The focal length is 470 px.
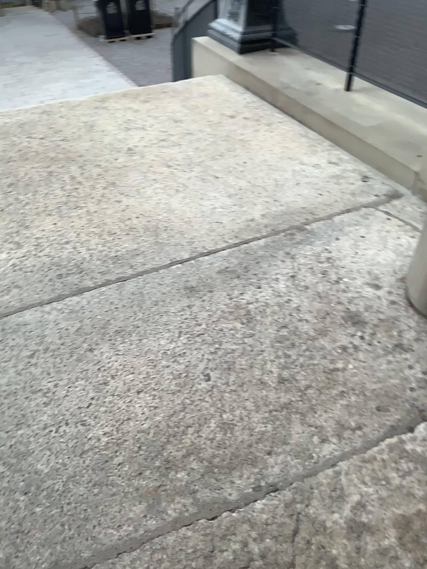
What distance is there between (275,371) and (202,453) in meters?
0.42

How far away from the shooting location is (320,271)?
2154 mm

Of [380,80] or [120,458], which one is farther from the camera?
[380,80]

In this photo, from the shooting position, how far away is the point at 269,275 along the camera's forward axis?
2.14m

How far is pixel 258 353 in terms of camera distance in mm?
1791

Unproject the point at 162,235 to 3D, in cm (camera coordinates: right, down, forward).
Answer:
(-25, -22, 238)

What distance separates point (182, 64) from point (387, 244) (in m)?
3.23

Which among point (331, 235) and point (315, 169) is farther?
point (315, 169)

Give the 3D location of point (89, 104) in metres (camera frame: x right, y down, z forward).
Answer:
(-1.02, -1.44, 3.88)

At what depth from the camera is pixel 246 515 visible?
132 cm

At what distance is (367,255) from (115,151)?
1.82 m

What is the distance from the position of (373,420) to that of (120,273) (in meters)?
1.23

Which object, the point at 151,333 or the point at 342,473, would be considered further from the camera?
the point at 151,333

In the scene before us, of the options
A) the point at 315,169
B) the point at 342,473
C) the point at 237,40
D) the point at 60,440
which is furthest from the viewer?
the point at 237,40

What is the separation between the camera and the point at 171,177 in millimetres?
2850

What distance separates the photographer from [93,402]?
5.32 ft

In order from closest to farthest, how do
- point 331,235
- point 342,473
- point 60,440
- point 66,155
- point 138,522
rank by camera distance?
1. point 138,522
2. point 342,473
3. point 60,440
4. point 331,235
5. point 66,155

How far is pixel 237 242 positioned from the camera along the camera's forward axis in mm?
2334

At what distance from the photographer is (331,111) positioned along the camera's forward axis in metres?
3.23

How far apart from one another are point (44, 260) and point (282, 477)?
1486 millimetres

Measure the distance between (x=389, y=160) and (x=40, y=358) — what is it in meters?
2.21

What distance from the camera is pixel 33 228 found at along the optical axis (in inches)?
96.7

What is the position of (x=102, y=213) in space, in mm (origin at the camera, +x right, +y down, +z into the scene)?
(-599, -354, 2555)
